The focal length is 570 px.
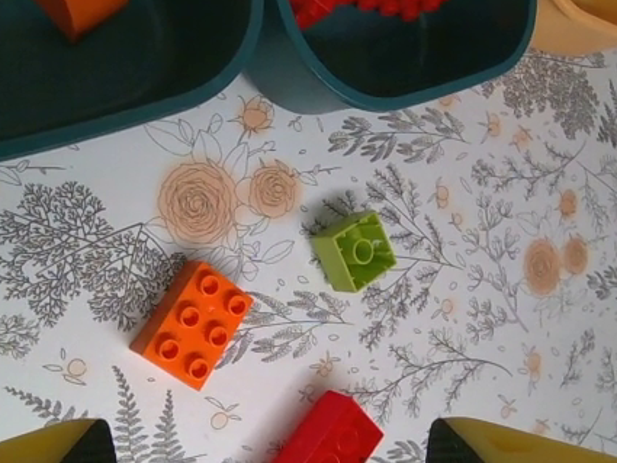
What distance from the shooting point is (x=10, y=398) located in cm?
21.5

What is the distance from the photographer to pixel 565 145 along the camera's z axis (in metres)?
0.428

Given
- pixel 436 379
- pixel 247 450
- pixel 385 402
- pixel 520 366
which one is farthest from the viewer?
pixel 520 366

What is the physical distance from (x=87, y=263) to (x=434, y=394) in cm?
21.9

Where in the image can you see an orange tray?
[606,22]

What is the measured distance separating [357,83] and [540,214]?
178 millimetres

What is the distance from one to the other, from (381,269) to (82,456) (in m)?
0.230

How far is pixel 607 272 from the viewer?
45.2cm

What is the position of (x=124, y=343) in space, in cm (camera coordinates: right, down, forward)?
(-8.1, 4.9, 24.2)

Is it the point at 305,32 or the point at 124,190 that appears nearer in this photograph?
the point at 124,190

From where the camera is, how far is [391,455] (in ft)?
1.065

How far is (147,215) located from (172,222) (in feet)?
0.040

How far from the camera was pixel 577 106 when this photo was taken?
0.438 metres

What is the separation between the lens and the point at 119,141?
0.245m

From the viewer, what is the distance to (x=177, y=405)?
0.836 feet

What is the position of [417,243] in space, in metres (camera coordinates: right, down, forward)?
(0.064, 0.007, 0.342)

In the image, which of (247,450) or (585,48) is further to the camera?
(585,48)

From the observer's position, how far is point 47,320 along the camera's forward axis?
8.84 inches

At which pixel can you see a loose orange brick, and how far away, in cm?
(192, 322), 23.8 cm
